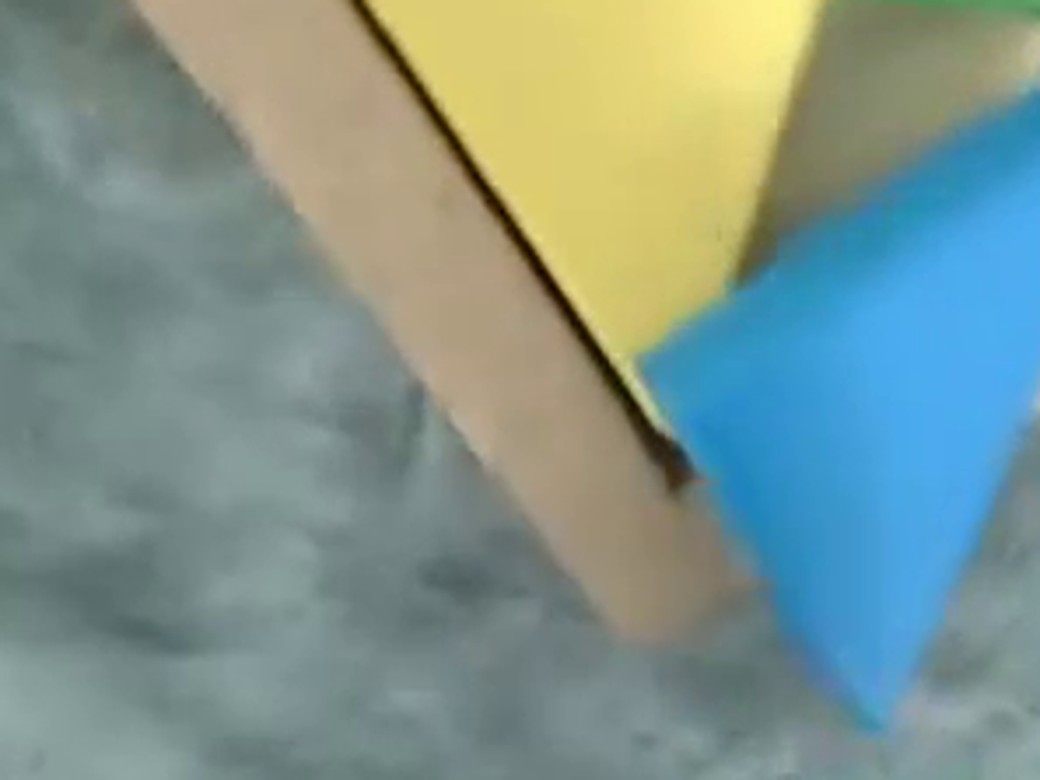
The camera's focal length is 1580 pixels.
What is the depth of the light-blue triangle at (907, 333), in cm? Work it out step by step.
Actual size: about 1.9 cm
Endpoints: (766, 267), (1039, 395)
Apparent size = sqrt((1039 - 766)^2 + (395 - 267)^2) = 302 px
Depth = focal length * actual size / apparent size = 1580 * 1.9 / 302 = 9.9 cm
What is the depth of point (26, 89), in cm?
10.0
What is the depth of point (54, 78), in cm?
10.0
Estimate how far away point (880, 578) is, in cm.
10.4
